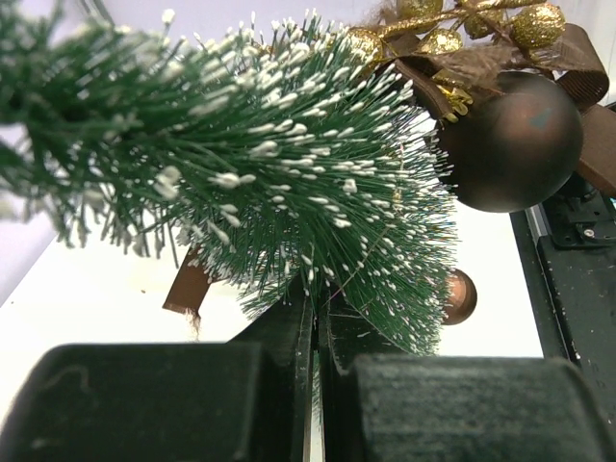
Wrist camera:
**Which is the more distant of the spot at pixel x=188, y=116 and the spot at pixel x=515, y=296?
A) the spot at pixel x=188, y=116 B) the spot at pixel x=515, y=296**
B

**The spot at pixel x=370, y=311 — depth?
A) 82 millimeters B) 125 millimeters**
B

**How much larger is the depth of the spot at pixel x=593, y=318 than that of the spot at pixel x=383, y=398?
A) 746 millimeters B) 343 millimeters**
B

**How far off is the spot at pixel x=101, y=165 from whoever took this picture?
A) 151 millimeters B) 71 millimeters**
B

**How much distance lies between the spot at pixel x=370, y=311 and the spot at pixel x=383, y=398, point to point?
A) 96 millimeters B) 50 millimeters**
A

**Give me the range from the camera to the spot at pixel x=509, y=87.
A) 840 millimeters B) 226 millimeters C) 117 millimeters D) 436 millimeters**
C

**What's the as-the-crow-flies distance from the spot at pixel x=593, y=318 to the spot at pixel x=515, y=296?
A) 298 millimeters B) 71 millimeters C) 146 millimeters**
B

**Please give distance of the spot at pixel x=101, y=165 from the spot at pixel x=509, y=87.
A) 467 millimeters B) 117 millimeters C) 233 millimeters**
B

